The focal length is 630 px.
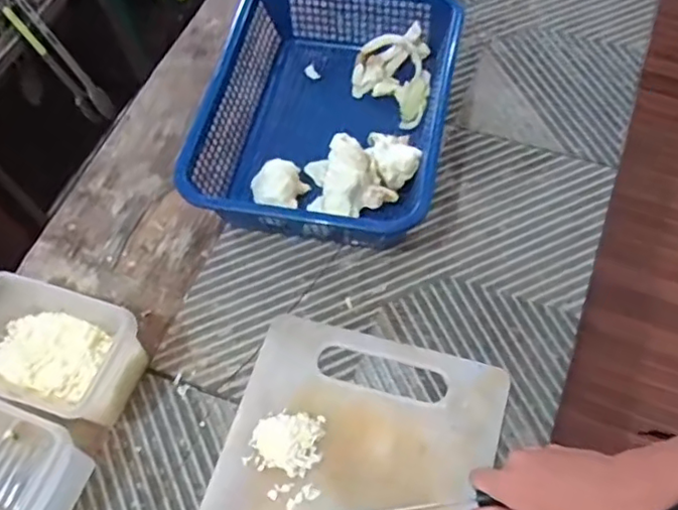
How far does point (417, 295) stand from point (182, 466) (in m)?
0.286

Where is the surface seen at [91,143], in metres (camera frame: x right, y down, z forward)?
(-0.525, -0.234, 1.408)

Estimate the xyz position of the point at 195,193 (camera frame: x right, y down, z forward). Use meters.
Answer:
(-0.140, -0.060, 0.641)

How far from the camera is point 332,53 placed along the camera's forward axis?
0.833 m

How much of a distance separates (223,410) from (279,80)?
42.2 cm

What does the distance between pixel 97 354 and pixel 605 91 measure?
66.9 cm

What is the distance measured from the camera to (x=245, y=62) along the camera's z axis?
76.8 centimetres

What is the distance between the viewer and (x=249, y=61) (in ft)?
2.540

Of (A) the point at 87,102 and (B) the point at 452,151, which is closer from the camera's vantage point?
(B) the point at 452,151

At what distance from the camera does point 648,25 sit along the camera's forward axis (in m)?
0.811

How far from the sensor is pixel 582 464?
472 mm

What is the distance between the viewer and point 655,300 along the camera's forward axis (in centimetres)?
162.1

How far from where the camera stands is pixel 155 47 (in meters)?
1.680

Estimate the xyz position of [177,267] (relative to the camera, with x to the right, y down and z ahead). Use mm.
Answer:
(-176, 15, 708)

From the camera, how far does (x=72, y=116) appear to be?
4.490ft

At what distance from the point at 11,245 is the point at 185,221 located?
0.804 m

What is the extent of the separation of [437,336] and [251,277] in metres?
0.210

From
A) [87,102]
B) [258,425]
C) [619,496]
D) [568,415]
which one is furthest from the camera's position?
[568,415]

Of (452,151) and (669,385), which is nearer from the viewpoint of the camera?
(452,151)

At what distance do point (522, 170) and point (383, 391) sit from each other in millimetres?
312

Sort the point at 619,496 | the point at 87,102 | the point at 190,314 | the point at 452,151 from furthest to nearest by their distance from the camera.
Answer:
the point at 87,102 > the point at 452,151 > the point at 190,314 > the point at 619,496

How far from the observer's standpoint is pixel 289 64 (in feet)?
2.708

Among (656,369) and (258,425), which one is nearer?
(258,425)
